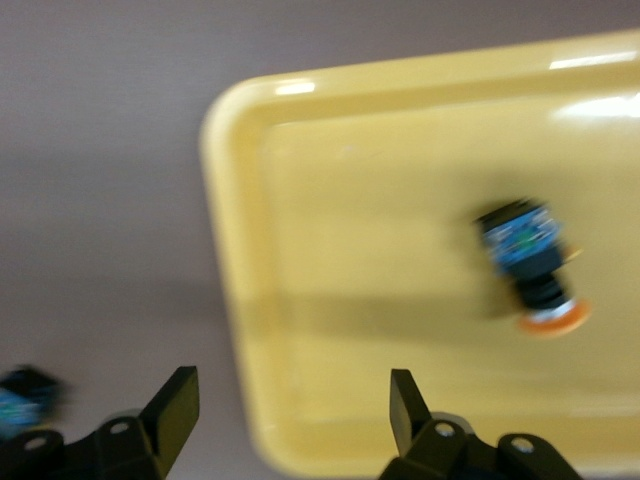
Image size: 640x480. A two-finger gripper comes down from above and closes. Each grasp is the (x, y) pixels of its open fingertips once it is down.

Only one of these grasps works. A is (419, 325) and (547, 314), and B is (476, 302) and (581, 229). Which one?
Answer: B

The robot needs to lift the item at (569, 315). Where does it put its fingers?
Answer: [[481, 283], [572, 245]]

